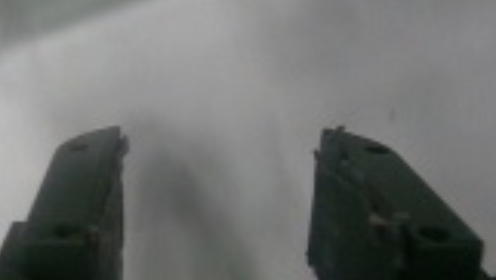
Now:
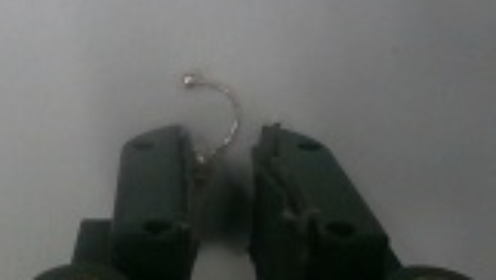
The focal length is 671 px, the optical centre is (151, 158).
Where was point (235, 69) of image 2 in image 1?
out of view
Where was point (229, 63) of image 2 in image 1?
out of view
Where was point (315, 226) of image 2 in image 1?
on the gripper
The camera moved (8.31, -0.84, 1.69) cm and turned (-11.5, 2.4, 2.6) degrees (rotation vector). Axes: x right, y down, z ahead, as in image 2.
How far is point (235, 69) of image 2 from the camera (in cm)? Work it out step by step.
Same point in image 1: out of view, so can't triangulate
Estimated depth ~ 10.4 cm
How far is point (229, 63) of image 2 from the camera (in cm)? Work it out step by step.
Same point in image 1: out of view, so can't triangulate
Estimated depth ~ 10.4 cm
